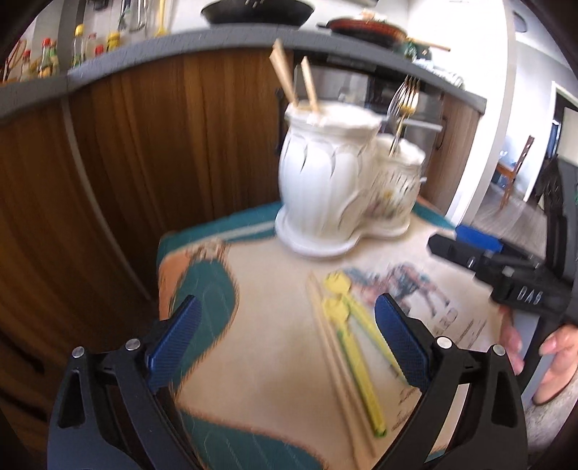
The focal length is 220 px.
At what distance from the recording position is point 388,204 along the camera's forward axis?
219 mm

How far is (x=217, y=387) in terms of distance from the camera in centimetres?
13.8

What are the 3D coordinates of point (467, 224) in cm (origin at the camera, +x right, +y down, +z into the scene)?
(115.7, -8.3, 107.0)

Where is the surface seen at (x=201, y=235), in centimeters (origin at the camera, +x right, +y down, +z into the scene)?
(-10.4, -0.2, 26.1)

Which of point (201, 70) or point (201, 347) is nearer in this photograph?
point (201, 347)

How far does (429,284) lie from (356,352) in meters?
0.130

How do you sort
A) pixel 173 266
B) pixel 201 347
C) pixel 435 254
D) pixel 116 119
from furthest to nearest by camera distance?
pixel 116 119
pixel 173 266
pixel 201 347
pixel 435 254

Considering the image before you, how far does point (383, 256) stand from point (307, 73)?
0.737 ft

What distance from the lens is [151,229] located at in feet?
1.513

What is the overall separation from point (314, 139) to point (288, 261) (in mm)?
132

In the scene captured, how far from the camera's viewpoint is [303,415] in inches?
4.95

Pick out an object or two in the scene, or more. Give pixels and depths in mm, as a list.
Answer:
- holder (325, 187): 176 mm
- yellow spoons (347, 336): 175 mm

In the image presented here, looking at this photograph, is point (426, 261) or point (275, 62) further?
point (426, 261)

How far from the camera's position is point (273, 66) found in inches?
13.49

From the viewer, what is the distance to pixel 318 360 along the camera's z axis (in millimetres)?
161

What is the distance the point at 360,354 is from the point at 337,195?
13.8cm

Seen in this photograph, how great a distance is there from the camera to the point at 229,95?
355 mm

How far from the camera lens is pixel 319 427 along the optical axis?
0.118 metres
